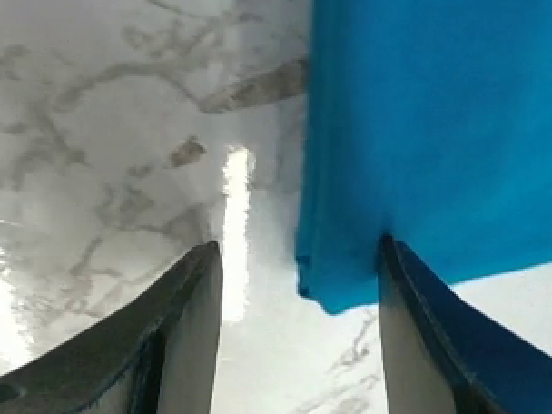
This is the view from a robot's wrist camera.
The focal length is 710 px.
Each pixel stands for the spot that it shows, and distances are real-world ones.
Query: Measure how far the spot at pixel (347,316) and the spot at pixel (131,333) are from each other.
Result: 10.1 cm
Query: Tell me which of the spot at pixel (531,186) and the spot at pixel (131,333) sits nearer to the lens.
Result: the spot at pixel (131,333)
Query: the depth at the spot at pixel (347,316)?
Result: 19.1 cm
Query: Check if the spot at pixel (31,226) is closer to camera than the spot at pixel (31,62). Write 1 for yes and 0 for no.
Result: 0
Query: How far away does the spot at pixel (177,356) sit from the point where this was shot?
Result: 10.1 cm
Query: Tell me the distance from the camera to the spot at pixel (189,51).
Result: 11.9 cm
